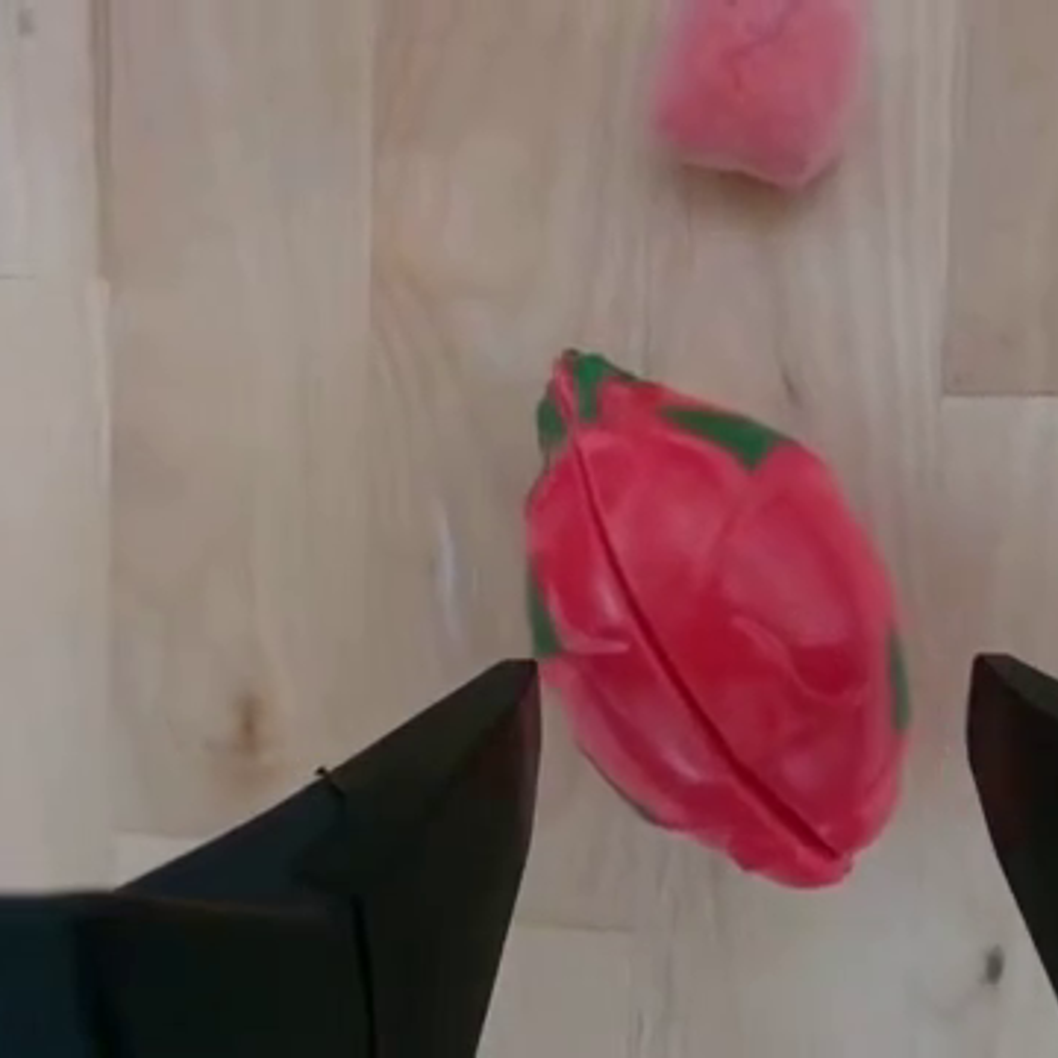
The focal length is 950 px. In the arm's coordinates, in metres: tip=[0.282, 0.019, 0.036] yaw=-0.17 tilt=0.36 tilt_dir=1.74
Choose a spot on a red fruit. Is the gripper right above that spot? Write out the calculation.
Red fruit: pixel (715, 648)
Going straight down, the gripper lands at: (753, 692)
Offset right in the image: about -0.004 m
Offset up in the image: about 0.005 m
Image right, in the arm's axes = (cos(yaw), sin(yaw)) = (cos(-0.17), sin(-0.17)) = (0.986, -0.169)
Image up, in the arm's axes = (-sin(yaw), cos(yaw)) = (0.169, 0.986)
Move = offset right * image right + offset up * image up = -0.004 * (0.986, -0.169) + 0.005 * (0.169, 0.986) = (-0.003, 0.006) m
Goal = tip + move = (0.282, 0.019) + (-0.003, 0.006) = (0.279, 0.025) m
Length of the move = sqrt((-0.003)^2 + 0.006^2) = 0.007 m
Lined up (within 0.02 m)? 0.007 < 0.02, so yes
